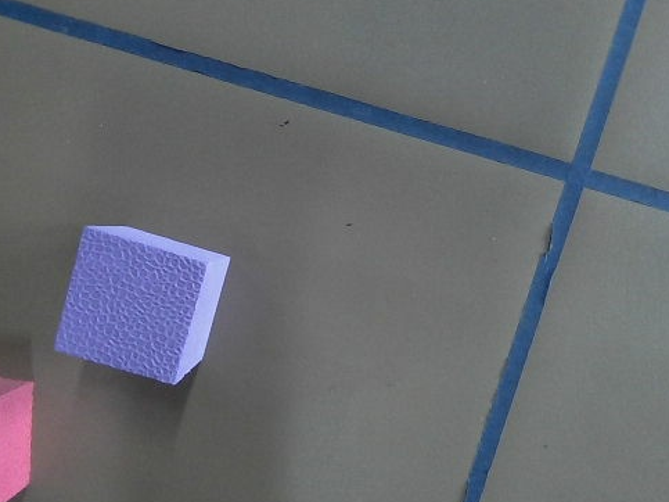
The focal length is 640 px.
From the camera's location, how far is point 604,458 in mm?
352

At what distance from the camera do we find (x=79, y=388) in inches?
14.03

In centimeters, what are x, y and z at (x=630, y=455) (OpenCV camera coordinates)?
(16.3, 11.3, 35.2)

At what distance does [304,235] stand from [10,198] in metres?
0.165

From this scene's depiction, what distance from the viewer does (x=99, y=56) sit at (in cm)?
35.0

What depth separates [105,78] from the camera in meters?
0.350

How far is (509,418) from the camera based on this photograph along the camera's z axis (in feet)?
1.156

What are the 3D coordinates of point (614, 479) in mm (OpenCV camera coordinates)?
(155, 126, 353)

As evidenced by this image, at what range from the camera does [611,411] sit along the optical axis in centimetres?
35.1

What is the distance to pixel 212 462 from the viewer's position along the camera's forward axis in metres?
0.356

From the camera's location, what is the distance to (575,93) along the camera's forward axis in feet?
1.135

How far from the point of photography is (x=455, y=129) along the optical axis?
348mm

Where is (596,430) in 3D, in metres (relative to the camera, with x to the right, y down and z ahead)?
(0.144, 0.099, 0.352)

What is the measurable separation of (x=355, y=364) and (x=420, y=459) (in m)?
0.065

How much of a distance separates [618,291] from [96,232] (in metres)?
0.271

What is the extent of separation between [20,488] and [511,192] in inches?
12.46

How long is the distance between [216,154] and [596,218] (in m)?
0.208

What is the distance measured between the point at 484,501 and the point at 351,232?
0.168 metres
